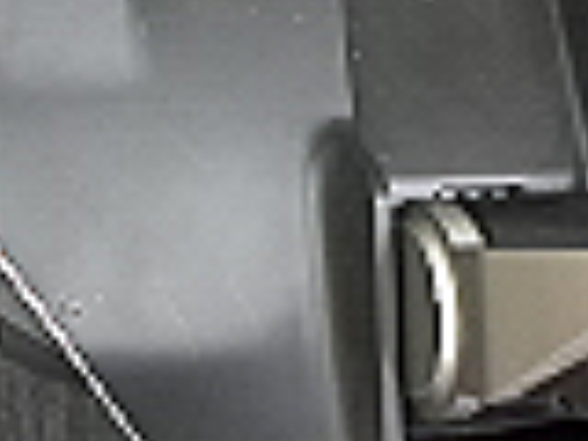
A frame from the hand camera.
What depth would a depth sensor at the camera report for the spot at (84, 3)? 40 cm
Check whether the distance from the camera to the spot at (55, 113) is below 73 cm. yes
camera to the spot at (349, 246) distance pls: 40 cm
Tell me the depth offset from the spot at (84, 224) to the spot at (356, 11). 11 cm
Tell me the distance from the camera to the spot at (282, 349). 41 cm
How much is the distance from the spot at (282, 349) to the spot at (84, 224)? 14 cm
